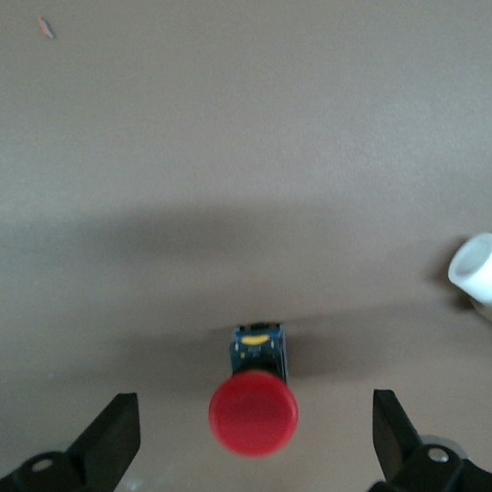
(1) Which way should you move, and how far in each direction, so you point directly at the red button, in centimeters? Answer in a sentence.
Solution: For the TCP to aim directly at the red button, the required in-plane correction is 0.2 cm to the left and 0.5 cm down.
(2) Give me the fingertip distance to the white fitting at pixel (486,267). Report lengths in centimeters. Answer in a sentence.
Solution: The gap between the jaw tips and the white fitting at pixel (486,267) is about 13.3 cm.
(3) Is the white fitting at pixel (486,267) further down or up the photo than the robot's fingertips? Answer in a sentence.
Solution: The white fitting at pixel (486,267) is further up in the photo.
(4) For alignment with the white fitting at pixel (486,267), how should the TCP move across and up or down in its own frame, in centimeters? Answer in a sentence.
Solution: To center the white fitting at pixel (486,267) on the tool axis, the gripper moves 11.5 cm to the right and 5.0 cm up.
